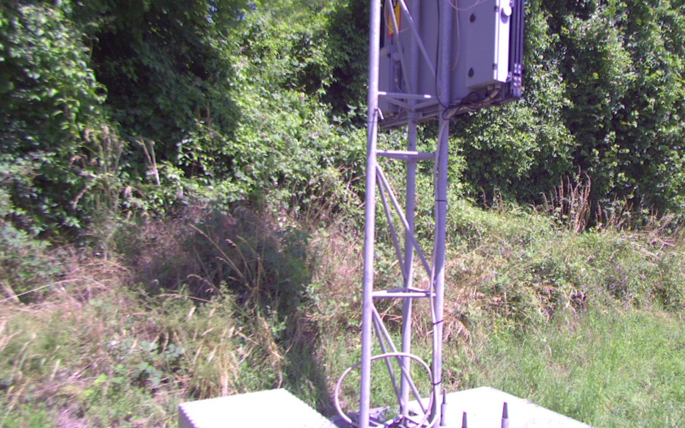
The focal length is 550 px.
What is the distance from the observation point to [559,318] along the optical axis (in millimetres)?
6598

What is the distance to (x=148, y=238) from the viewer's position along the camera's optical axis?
5.51 meters

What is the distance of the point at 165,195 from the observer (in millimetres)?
5680

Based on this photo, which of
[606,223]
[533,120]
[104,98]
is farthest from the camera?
[606,223]

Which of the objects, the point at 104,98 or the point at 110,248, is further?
the point at 104,98

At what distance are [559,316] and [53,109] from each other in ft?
18.9

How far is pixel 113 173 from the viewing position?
4926mm

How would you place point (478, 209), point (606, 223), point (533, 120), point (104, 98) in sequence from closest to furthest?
1. point (104, 98)
2. point (478, 209)
3. point (533, 120)
4. point (606, 223)

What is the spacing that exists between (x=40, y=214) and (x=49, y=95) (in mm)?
939

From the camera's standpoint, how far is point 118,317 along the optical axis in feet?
14.3

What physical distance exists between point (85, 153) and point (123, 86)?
3.96ft

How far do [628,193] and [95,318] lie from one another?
27.9ft

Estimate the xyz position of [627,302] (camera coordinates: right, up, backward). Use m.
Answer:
(4.23, -1.27, -7.70)

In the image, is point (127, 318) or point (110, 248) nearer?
point (127, 318)

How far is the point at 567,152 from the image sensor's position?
28.7 ft

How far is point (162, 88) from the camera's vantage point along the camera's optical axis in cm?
590

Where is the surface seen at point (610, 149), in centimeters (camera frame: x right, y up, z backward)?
(441, 102, -864)

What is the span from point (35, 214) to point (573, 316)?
603 cm

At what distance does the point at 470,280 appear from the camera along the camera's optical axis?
5682 millimetres

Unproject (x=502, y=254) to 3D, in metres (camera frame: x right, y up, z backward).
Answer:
(2.01, -0.49, -6.71)

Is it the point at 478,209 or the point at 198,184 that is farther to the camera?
the point at 478,209

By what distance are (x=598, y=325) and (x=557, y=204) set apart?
3.76 meters

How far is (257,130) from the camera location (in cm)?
625
